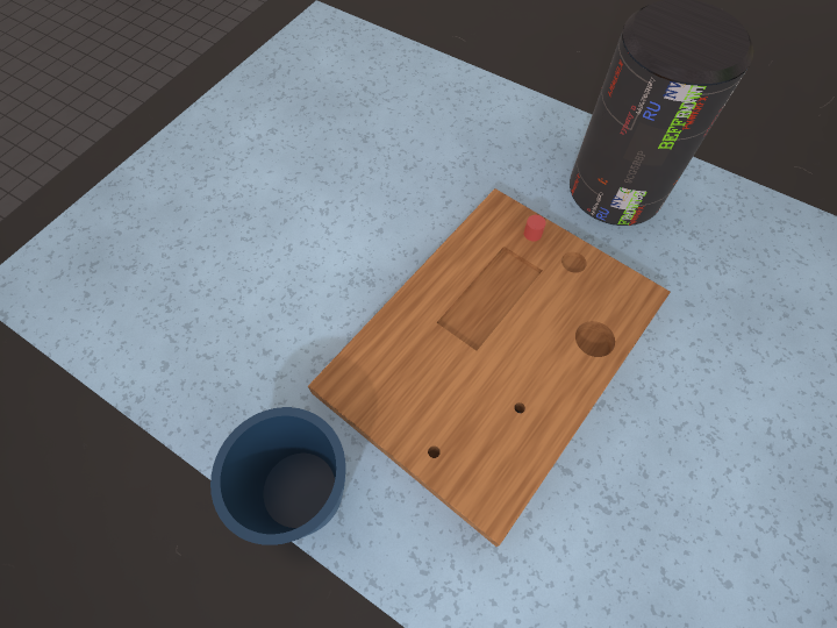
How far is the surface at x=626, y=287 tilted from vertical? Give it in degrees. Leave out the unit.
90
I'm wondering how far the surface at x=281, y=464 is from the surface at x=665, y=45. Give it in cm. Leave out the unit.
29.6
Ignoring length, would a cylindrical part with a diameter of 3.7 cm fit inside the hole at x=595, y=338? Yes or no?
No.
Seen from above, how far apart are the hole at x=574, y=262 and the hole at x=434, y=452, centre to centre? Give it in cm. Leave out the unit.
15.0
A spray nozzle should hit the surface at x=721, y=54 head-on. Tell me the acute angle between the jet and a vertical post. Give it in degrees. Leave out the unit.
0
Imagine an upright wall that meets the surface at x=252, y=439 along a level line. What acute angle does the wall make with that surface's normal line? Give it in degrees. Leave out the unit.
82
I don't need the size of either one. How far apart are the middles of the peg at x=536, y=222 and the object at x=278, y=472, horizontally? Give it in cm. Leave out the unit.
21.1
